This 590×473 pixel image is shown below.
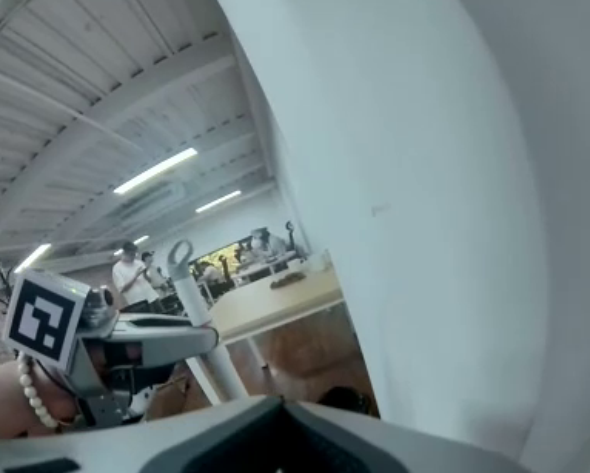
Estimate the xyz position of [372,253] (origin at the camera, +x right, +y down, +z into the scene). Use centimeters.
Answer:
(9.2, 1.9, 27.1)

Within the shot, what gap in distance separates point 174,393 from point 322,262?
2.043 meters

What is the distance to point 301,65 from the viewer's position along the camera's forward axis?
24.9 centimetres

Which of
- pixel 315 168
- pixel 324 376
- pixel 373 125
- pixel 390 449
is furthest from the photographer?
pixel 324 376

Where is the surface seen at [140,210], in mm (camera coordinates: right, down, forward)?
(-3089, -617, 4227)

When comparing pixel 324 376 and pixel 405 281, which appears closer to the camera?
pixel 405 281

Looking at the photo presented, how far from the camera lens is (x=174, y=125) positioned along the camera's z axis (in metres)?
2.892

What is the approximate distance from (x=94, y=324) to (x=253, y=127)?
3899 mm

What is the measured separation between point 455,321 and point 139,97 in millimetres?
2599

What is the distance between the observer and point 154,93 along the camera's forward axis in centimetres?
179.5

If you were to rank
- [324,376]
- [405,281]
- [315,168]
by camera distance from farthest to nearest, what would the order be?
[324,376]
[315,168]
[405,281]

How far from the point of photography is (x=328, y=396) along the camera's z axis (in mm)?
907

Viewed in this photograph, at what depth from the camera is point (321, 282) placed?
109.5 centimetres

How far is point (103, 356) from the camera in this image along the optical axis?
0.146 metres

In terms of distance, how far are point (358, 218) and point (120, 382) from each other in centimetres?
30.8

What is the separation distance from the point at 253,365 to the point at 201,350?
2.115 m

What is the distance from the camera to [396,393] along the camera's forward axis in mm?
340

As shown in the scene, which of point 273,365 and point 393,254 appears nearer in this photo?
point 393,254

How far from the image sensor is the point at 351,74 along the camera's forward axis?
159 mm

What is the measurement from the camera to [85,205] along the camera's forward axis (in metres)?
3.363

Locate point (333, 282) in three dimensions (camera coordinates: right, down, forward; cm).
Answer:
(17.4, 20.5, 102.4)

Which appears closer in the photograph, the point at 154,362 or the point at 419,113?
the point at 419,113

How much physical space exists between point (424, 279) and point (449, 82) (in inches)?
5.29
